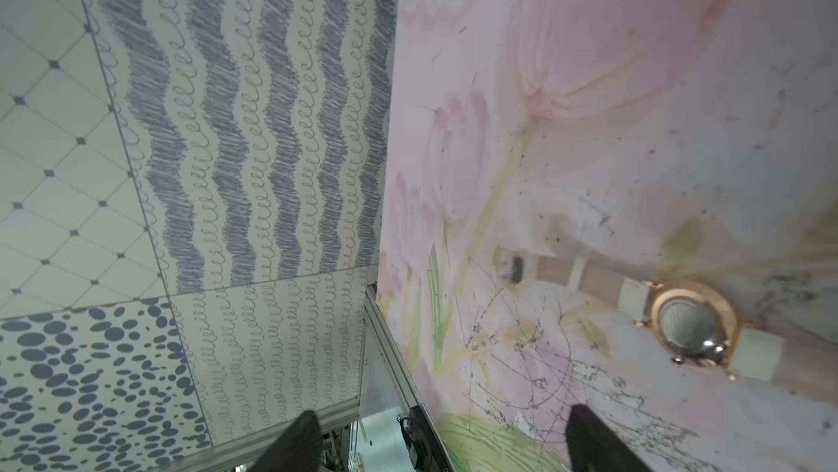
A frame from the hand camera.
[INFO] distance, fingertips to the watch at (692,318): 4.3 inches.
